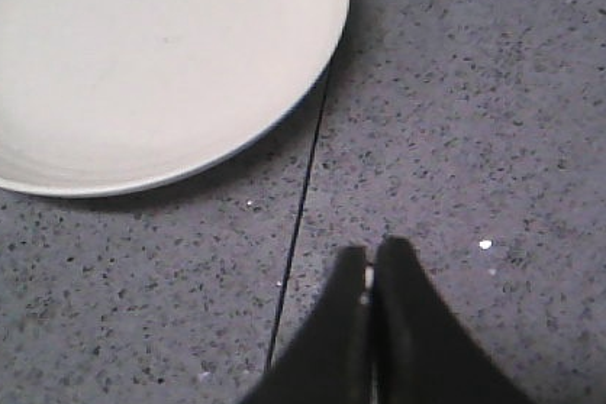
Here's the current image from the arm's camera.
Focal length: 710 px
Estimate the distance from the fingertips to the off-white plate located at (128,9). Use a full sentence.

Measured from the fingertips, the off-white plate located at (128,9) is 260 millimetres away.

